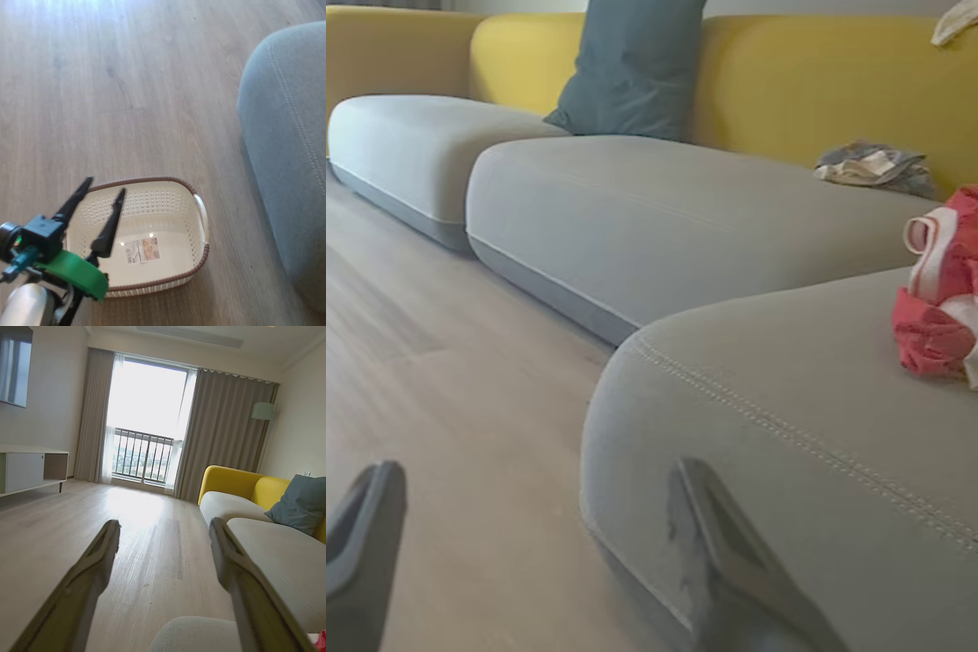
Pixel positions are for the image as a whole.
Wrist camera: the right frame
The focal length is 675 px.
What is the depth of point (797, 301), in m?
0.682
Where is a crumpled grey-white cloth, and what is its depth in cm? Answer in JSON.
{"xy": [870, 166], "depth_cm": 120.6}
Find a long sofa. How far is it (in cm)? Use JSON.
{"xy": [890, 97], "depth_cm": 133.2}
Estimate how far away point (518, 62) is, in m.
2.402
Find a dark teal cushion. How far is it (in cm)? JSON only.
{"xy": [636, 55], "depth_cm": 175.3}
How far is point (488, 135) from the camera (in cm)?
181.6
